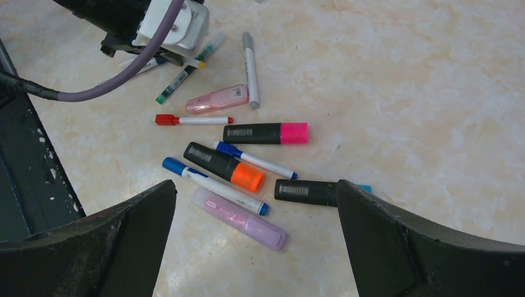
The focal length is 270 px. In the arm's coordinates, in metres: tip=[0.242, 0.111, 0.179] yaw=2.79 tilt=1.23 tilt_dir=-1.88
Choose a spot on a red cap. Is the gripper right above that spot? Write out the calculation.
Red cap: at (164, 120)
Where the gripper would land: (275, 220)
Gap right in the picture ~ -0.144 m
Gap up in the picture ~ 0.129 m
Picture right, in the arm's axes = (cos(yaw), sin(yaw)) = (cos(2.79), sin(2.79)) = (-0.939, 0.344)
Picture up, in the arm's axes = (-sin(yaw), cos(yaw)) = (-0.344, -0.939)
Move = gap right * picture right + gap up * picture up = -0.144 * (-0.939, 0.344) + 0.129 * (-0.344, -0.939) = (0.091, -0.171) m
Goal = tip + move = (0.242, 0.111) + (0.091, -0.171) = (0.333, -0.060) m
Distance to move = sqrt(0.091**2 + (-0.171)**2) = 0.194 m
Lined up (within 0.02 m)? 0.194 >= 0.02, so no
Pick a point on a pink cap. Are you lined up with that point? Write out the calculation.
Pink cap: at (294, 130)
Where the gripper would land: (275, 220)
Gap right in the picture ~ 0.025 m
Gap up in the picture ~ 0.102 m
Picture right, in the arm's axes = (cos(yaw), sin(yaw)) = (cos(2.79), sin(2.79)) = (-0.939, 0.344)
Picture up, in the arm's axes = (-sin(yaw), cos(yaw)) = (-0.344, -0.939)
Move = gap right * picture right + gap up * picture up = 0.025 * (-0.939, 0.344) + 0.102 * (-0.344, -0.939) = (-0.059, -0.087) m
Goal = tip + move = (0.242, 0.111) + (-0.059, -0.087) = (0.183, 0.024) m
Distance to move = sqrt((-0.059)**2 + (-0.087)**2) = 0.105 m
Lined up (within 0.02 m)? 0.105 >= 0.02, so no
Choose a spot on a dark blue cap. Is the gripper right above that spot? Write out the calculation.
Dark blue cap: at (172, 164)
Where the gripper would land: (275, 220)
Gap right in the picture ~ -0.126 m
Gap up in the picture ~ 0.068 m
Picture right, in the arm's axes = (cos(yaw), sin(yaw)) = (cos(2.79), sin(2.79)) = (-0.939, 0.344)
Picture up, in the arm's axes = (-sin(yaw), cos(yaw)) = (-0.344, -0.939)
Move = gap right * picture right + gap up * picture up = -0.126 * (-0.939, 0.344) + 0.068 * (-0.344, -0.939) = (0.095, -0.107) m
Goal = tip + move = (0.242, 0.111) + (0.095, -0.107) = (0.337, 0.004) m
Distance to move = sqrt(0.095**2 + (-0.107)**2) = 0.143 m
Lined up (within 0.02 m)? 0.143 >= 0.02, so no
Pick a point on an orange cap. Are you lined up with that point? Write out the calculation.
Orange cap: at (246, 176)
Where the gripper would land: (275, 220)
Gap right in the picture ~ -0.031 m
Gap up in the picture ~ 0.048 m
Picture right, in the arm's axes = (cos(yaw), sin(yaw)) = (cos(2.79), sin(2.79)) = (-0.939, 0.344)
Picture up, in the arm's axes = (-sin(yaw), cos(yaw)) = (-0.344, -0.939)
Move = gap right * picture right + gap up * picture up = -0.031 * (-0.939, 0.344) + 0.048 * (-0.344, -0.939) = (0.013, -0.056) m
Goal = tip + move = (0.242, 0.111) + (0.013, -0.056) = (0.255, 0.055) m
Distance to move = sqrt(0.013**2 + (-0.056)**2) = 0.057 m
Lined up (within 0.02 m)? 0.057 >= 0.02, so no
